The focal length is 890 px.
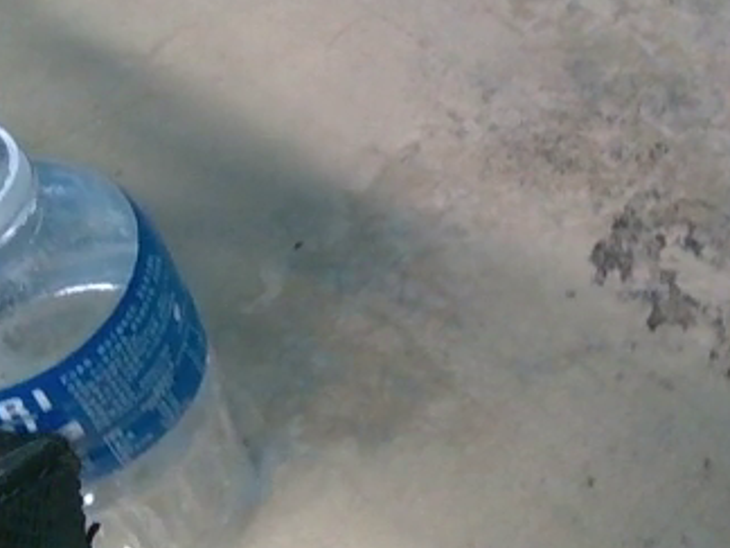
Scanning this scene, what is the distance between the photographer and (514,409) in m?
0.283

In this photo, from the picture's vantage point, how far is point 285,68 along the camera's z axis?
373 mm

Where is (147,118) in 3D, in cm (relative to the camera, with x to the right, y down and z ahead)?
(-8.7, -6.3, 36.8)

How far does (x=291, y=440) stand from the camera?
28.9 cm

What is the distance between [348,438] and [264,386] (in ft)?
0.111

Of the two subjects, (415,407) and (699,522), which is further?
(415,407)

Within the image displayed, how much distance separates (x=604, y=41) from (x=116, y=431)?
258mm

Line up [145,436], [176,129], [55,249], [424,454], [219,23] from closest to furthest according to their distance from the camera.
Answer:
1. [55,249]
2. [145,436]
3. [424,454]
4. [176,129]
5. [219,23]

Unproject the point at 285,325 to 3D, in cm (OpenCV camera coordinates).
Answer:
(-2.6, 1.7, 31.0)

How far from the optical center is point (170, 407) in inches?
8.12

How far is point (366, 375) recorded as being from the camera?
29.7 cm

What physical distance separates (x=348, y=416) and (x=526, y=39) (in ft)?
0.584

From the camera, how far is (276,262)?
1.062 feet

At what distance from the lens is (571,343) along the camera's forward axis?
0.291m

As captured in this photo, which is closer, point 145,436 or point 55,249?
point 55,249

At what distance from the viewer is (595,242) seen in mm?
310

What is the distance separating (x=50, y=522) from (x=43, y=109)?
31.0cm

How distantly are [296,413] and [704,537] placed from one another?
0.130m

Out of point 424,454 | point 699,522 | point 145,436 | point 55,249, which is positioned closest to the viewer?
point 55,249

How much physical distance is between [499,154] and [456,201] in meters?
0.027

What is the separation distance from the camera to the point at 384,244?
0.321 m

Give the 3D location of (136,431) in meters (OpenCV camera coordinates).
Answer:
(-0.048, 0.033, 0.202)

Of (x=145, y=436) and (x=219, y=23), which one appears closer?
(x=145, y=436)
